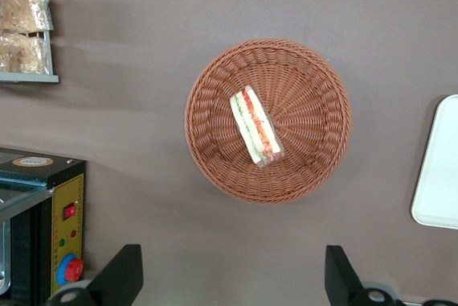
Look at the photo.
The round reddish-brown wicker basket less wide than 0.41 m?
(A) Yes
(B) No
A
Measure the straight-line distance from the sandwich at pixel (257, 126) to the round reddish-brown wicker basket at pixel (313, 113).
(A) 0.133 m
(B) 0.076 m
A
